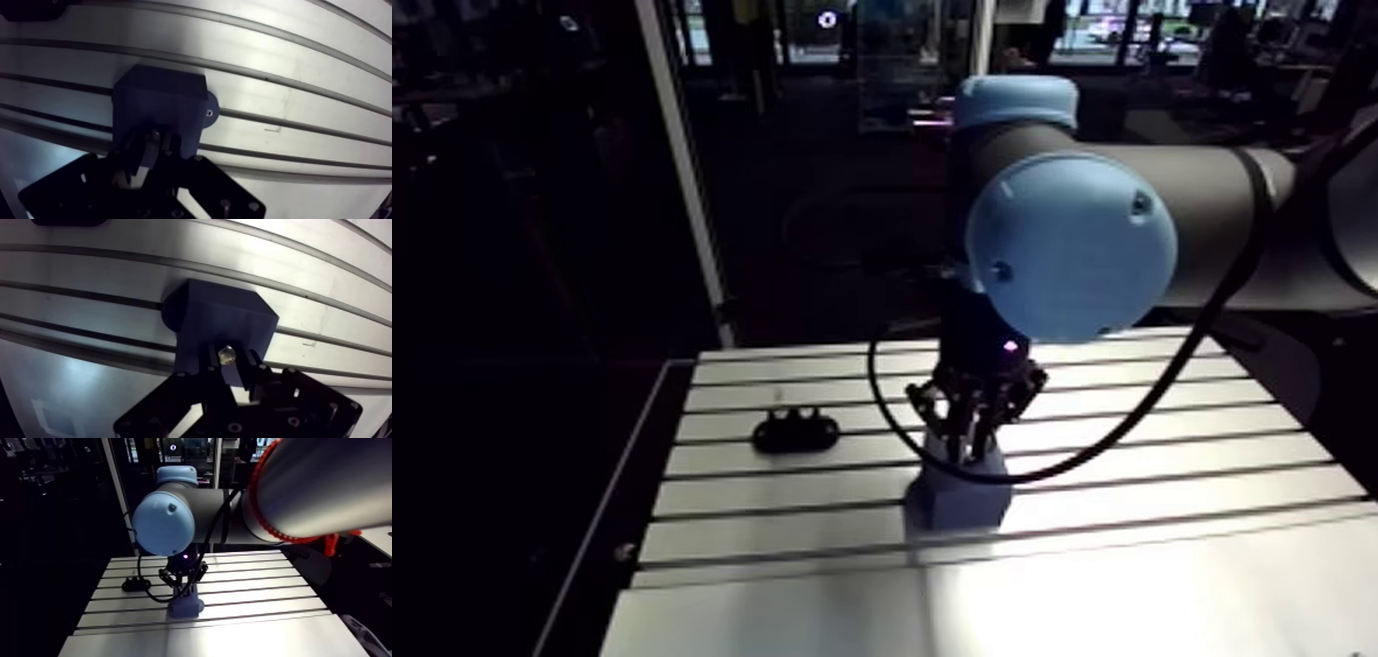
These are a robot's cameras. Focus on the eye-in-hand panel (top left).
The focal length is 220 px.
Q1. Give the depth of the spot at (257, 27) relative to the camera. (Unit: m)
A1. Close to 0.213 metres.

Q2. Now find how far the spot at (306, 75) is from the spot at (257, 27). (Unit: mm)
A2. That's roughly 78 millimetres.

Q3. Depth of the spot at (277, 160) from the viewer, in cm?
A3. That's 28.0 centimetres.

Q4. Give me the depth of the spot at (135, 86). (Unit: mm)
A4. About 166 millimetres.

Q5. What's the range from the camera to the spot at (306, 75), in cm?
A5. 22.7 centimetres.

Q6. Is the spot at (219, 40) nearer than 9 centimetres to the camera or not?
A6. no

